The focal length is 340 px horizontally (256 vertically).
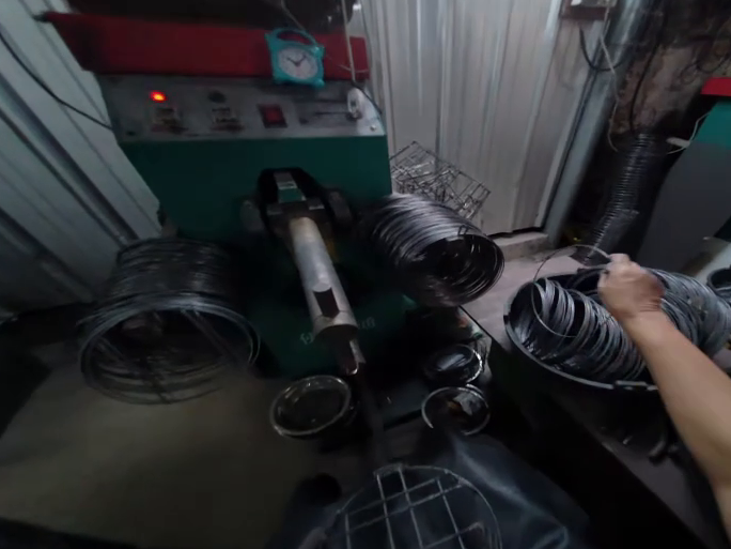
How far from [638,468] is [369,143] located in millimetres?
810

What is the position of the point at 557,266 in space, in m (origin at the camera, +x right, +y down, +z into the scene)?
(0.596, -0.033, 0.952)

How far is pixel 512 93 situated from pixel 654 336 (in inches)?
50.35

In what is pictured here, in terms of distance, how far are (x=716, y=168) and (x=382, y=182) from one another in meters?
1.40

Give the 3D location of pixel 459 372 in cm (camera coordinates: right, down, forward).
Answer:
(30.1, 42.4, 107.2)

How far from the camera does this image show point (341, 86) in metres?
0.57

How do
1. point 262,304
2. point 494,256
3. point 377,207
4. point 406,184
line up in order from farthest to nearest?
point 262,304, point 406,184, point 377,207, point 494,256

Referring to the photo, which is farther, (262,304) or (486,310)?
(262,304)

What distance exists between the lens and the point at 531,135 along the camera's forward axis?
1.25m

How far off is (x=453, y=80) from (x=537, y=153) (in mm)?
565

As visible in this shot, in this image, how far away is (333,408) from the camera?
974 mm

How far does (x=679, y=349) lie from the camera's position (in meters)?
0.27

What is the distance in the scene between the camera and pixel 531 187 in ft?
4.71

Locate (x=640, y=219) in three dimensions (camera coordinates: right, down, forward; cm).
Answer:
(130.2, -35.5, 133.6)

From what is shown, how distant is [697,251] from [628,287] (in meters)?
1.44

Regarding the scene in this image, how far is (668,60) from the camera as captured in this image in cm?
127.2

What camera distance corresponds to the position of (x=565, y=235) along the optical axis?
1.73 meters

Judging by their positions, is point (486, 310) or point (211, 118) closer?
point (211, 118)

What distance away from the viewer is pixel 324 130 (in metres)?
0.56

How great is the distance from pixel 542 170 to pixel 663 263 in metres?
0.84

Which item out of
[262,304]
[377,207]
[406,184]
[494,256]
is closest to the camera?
[494,256]

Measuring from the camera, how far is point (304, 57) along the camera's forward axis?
521mm
